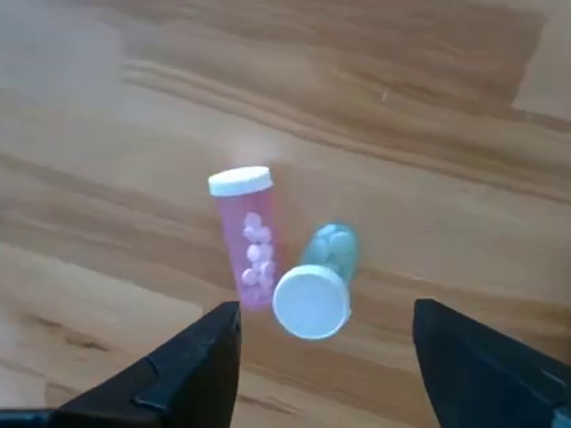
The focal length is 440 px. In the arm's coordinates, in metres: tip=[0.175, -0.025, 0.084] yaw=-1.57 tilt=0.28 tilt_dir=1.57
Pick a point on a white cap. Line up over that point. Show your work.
White cap: at (313, 294)
Where the gripper would land: (379, 211)
Error right in the picture ≈ -0.014 m
Error up in the picture ≈ -0.012 m
Picture right, in the arm's axes = (cos(yaw), sin(yaw)) = (cos(-1.57), sin(-1.57)) = (0.001, -1.000)
Picture up, in the arm's axes = (-sin(yaw), cos(yaw)) = (1.000, 0.001)
Move = error right × picture right + error up × picture up = -0.014 × (0.001, -1.000) + (-0.012) × (1.000, 0.001) = (-0.012, 0.014) m
New position = tip + move = (0.175, -0.025) + (-0.012, 0.014) = (0.163, -0.011) m
Distance to move = √((-0.012)² + 0.014²) = 0.018 m
Lined up already (within 0.02 m)? 0.018 < 0.02, so yes
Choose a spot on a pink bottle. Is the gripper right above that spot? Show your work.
Pink bottle: at (240, 186)
Where the gripper would land: (379, 211)
Error right in the picture ≈ -0.061 m
Error up in the picture ≈ 0.010 m
Picture right, in the arm's axes = (cos(yaw), sin(yaw)) = (cos(-1.57), sin(-1.57)) = (0.001, -1.000)
Picture up, in the arm's axes = (-sin(yaw), cos(yaw)) = (1.000, 0.001)
Move = error right × picture right + error up × picture up = -0.061 × (0.001, -1.000) + 0.010 × (1.000, 0.001) = (0.010, 0.061) m
New position = tip + move = (0.175, -0.025) + (0.010, 0.061) = (0.185, 0.036) m
Distance to move = √(0.010² + 0.061²) = 0.062 m
Lined up (within 0.02 m)? 0.062 ≥ 0.02, so no
